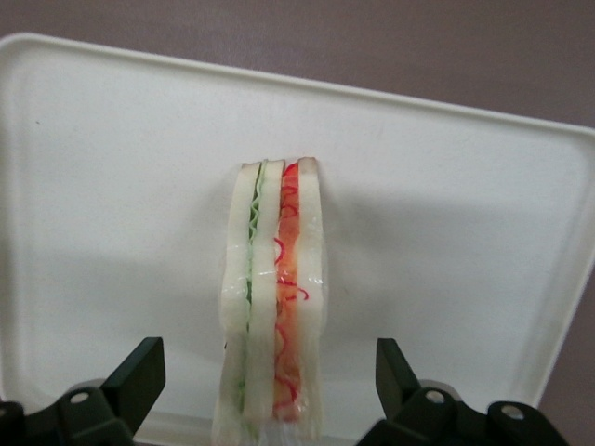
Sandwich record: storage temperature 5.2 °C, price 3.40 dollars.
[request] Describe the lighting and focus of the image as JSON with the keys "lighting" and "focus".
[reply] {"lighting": "dim", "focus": "slightly soft"}
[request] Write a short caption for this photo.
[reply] Robot gripper above a wrapped sandwich
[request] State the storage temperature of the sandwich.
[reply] 5.2 °C
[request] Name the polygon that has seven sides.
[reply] heptagon
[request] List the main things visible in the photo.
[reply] wrapped sandwich, tray, gripper fingers, brownish surface
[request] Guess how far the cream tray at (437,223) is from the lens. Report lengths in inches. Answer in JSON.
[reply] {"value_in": 9.1}
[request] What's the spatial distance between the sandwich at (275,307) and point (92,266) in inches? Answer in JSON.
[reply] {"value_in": 5.9}
